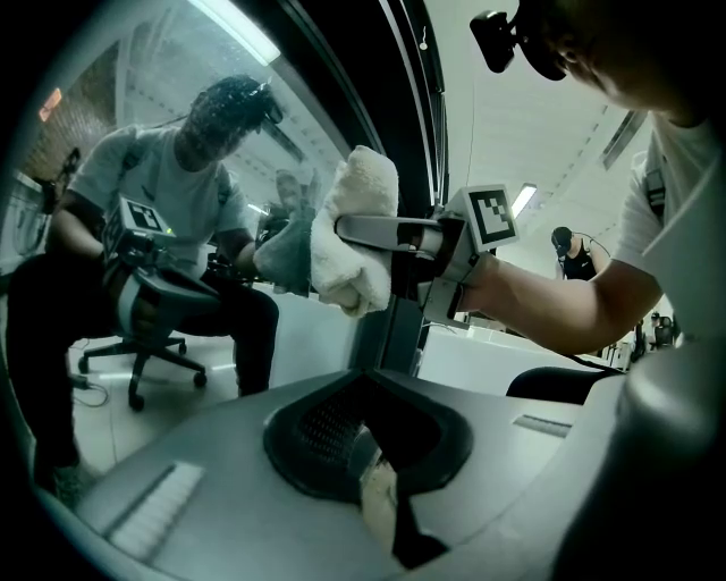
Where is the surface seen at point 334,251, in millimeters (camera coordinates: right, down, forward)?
(-29, -36, 162)

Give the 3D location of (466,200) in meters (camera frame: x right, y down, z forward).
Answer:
(0.098, -0.084, 0.137)

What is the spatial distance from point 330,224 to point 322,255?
0.113 ft

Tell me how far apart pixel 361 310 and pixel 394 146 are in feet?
1.067

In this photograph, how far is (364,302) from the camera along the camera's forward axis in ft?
0.628

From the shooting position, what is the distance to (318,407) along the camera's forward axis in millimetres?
64

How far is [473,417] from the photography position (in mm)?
48

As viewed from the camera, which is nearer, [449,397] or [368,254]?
[449,397]

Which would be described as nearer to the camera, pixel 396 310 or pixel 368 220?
pixel 368 220

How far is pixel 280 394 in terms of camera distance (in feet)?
0.223

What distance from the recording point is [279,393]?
2.69 inches

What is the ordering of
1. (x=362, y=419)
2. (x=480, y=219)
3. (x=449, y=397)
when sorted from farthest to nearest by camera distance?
(x=480, y=219), (x=362, y=419), (x=449, y=397)

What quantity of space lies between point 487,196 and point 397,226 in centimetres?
9.9

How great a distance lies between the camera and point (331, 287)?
0.562 ft

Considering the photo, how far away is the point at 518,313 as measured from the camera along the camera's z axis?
17.6 cm

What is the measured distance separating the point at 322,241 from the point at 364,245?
0.042 m

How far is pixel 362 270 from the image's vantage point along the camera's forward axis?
0.173 metres

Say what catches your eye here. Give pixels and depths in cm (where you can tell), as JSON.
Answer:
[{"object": "office chair", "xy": [143, 353]}, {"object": "glass", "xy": [171, 115]}, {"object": "cloth", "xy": [354, 272], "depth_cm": 16.8}]
